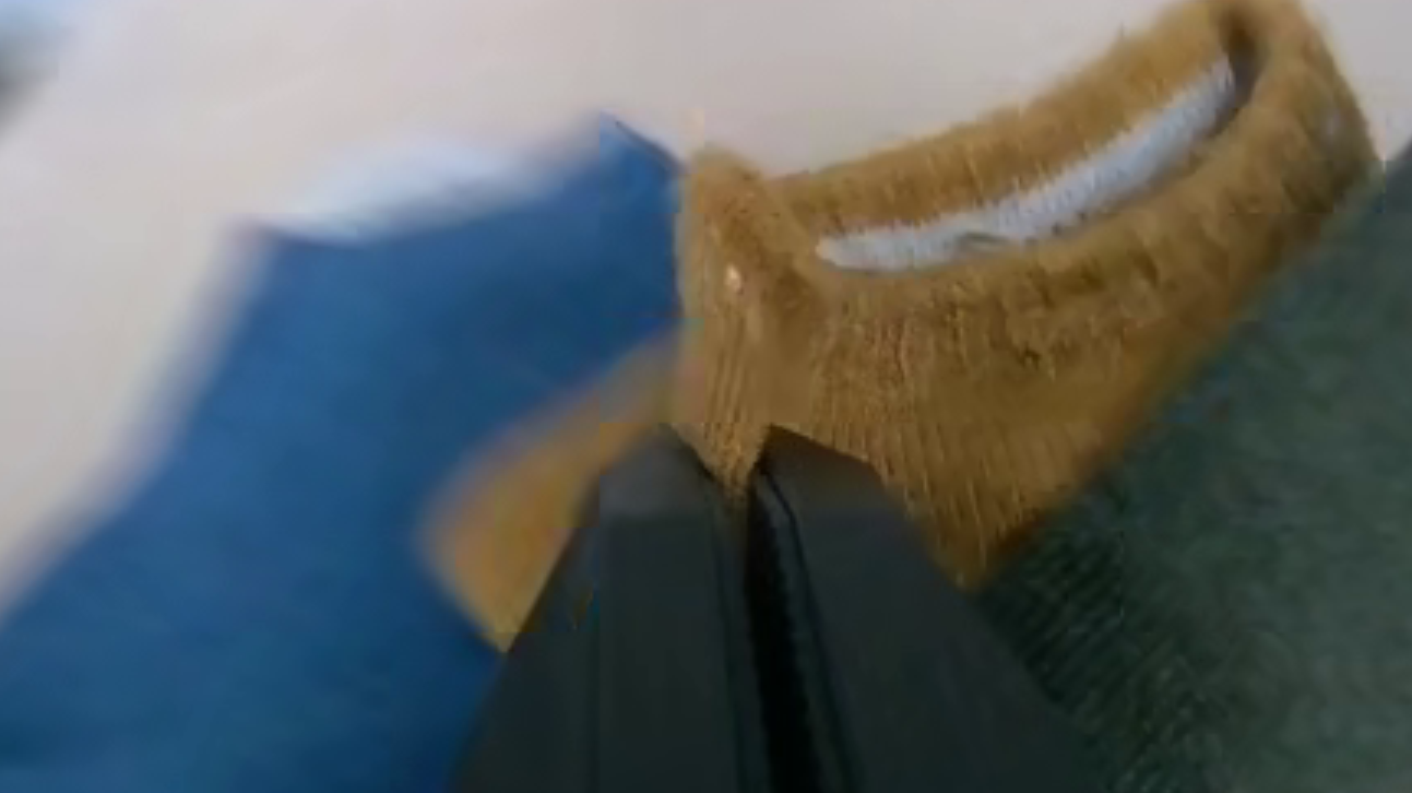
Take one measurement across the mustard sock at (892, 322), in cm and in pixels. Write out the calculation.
Real size ≈ 3.8 cm
Edge pixels: (842, 166), (977, 581)
Size in pixels = √((977 - 842)² + (581 - 166)²) = 436 px
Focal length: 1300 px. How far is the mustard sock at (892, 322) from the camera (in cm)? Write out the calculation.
Depth = focal length × real size / size in pixels = 1300 × 3.8 / 436 = 11.3 cm
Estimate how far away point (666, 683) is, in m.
0.066
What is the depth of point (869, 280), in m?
0.107
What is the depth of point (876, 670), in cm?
6.7
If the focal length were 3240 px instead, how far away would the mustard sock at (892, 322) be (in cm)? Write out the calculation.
Depth = focal length × real size / size in pixels = 3240 × 3.8 / 436 = 28.2 cm
